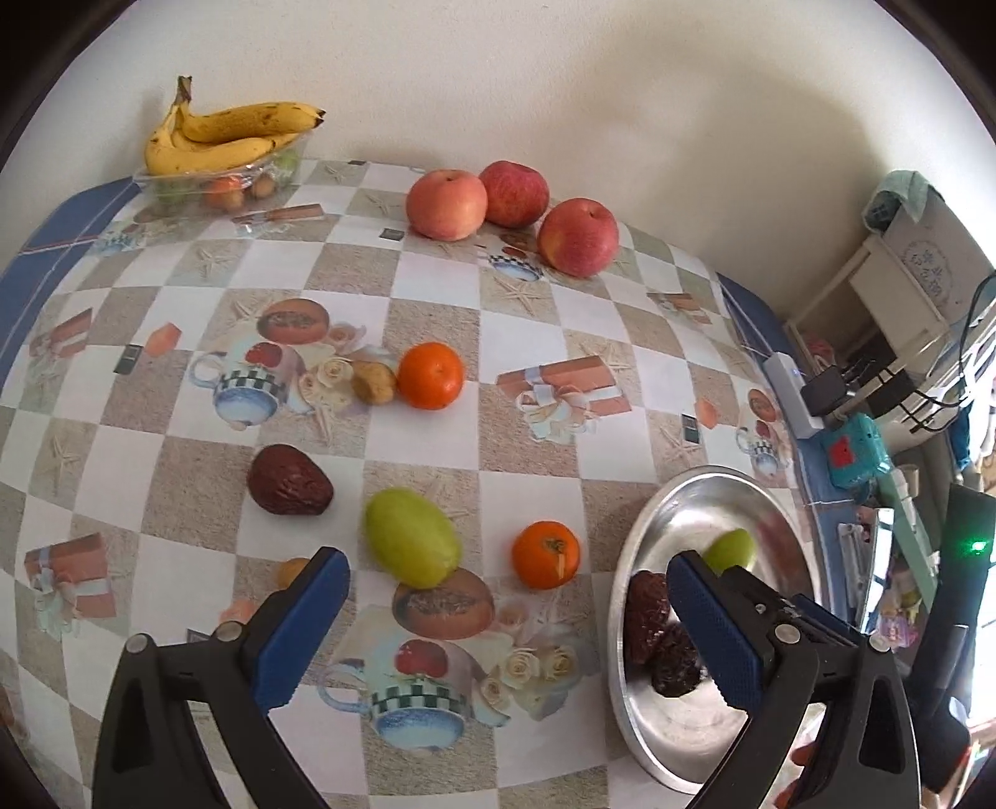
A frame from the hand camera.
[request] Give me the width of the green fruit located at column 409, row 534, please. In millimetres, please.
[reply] roughly 48 mm
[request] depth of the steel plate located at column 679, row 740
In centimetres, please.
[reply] roughly 16.9 cm
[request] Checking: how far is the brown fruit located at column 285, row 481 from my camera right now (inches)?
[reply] roughly 6.0 in
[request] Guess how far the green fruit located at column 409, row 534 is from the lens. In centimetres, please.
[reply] roughly 15.6 cm
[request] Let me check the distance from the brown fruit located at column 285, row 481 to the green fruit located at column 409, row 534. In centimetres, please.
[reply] roughly 6.3 cm
